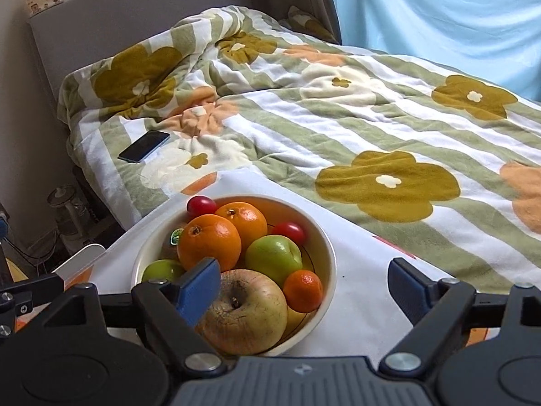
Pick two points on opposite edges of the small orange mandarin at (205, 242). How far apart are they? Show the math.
True span ≈ 5.5 cm
Opposite edges: (178, 241), (241, 244)
Apparent span = √((241 − 178)² + (244 − 241)²) = 63 px
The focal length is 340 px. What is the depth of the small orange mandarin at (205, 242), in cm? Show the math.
Distance from the camera = focal length × true span ÷ apparent span = 340 × 5.5 ÷ 63 = 29.7 cm
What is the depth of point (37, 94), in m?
0.956
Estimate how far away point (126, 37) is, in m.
1.103
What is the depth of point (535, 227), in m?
0.590
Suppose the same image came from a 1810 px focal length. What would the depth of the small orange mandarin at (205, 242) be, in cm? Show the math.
Distance from the camera = focal length × true span ÷ apparent span = 1810 × 5.5 ÷ 63 = 158.0 cm
